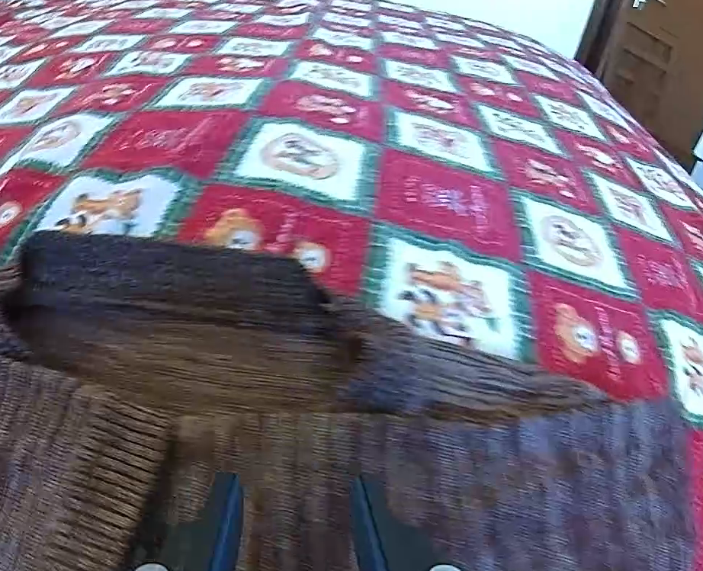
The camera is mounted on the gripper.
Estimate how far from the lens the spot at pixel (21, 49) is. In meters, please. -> 0.482 m.
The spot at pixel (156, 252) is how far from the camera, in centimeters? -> 18.1 cm.
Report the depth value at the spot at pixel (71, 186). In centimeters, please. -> 23.7 cm.
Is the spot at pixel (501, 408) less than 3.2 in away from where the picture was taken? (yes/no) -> No.
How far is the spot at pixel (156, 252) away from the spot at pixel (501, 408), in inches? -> 6.0 in.
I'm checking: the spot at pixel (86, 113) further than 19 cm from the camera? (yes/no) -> Yes.
